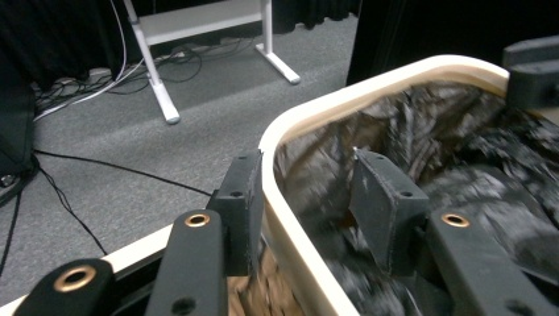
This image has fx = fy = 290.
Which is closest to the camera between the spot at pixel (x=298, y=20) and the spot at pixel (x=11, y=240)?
spot at pixel (x=11, y=240)
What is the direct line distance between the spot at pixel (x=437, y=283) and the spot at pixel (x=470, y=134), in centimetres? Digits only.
15.2
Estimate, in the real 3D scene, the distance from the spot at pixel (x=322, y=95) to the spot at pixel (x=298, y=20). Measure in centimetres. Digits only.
85.6
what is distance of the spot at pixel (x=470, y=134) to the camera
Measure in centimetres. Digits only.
18.2
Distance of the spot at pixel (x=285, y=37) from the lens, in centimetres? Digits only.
213.1
